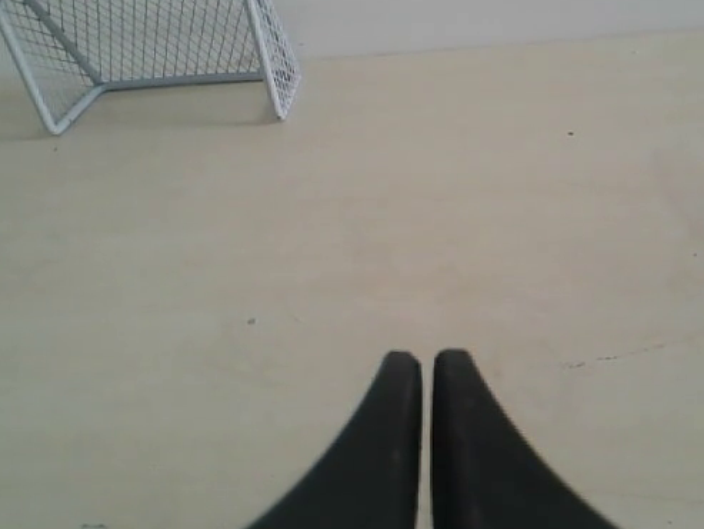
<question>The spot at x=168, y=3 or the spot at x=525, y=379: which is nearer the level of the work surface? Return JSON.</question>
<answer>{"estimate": "spot at x=525, y=379"}</answer>
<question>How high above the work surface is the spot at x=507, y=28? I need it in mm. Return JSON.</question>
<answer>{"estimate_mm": 16}</answer>
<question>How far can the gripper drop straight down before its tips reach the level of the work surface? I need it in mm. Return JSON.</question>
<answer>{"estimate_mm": 170}</answer>
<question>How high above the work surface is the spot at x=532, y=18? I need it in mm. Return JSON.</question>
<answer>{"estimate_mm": 25}</answer>
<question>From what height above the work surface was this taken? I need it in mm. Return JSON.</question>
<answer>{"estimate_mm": 265}</answer>
